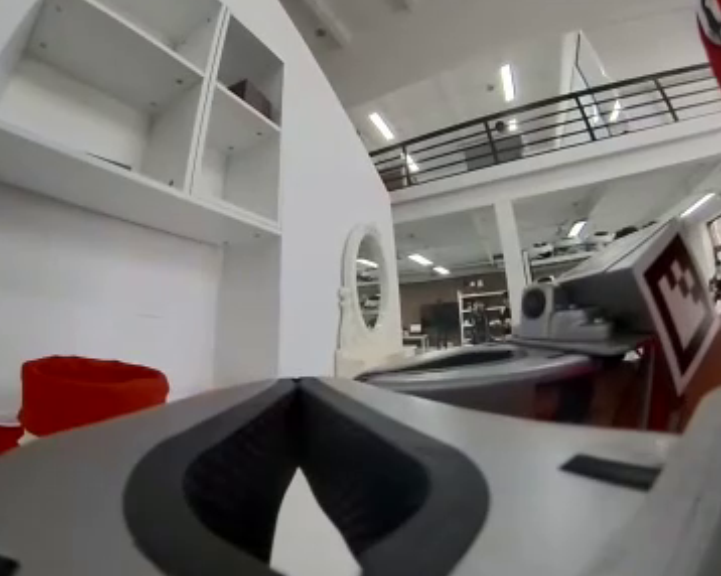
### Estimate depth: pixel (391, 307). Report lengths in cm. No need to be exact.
214 cm

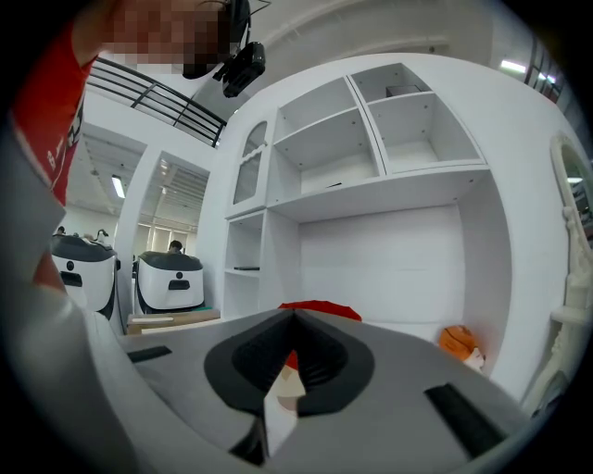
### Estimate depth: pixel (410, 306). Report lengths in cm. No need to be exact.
38 cm

